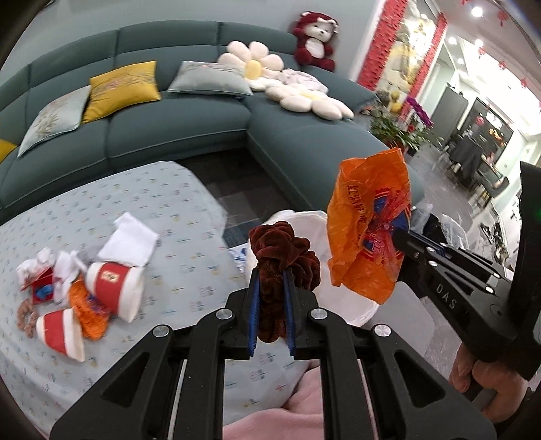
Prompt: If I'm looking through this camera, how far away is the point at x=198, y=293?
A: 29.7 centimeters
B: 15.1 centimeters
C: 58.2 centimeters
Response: A: 29.7 centimeters

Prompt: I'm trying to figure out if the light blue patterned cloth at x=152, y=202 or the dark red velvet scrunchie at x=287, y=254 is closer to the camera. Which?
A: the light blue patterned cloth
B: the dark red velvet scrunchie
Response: B: the dark red velvet scrunchie

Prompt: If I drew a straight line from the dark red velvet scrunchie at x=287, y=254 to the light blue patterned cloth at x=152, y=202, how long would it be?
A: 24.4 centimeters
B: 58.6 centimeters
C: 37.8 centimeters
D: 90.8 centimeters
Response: C: 37.8 centimeters

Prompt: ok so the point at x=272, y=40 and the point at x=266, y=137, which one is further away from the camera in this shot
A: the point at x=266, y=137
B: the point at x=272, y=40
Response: B: the point at x=272, y=40

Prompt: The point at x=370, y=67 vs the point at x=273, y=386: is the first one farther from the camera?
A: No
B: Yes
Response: B: Yes

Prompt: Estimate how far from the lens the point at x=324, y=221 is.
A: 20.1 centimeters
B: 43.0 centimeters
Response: B: 43.0 centimeters

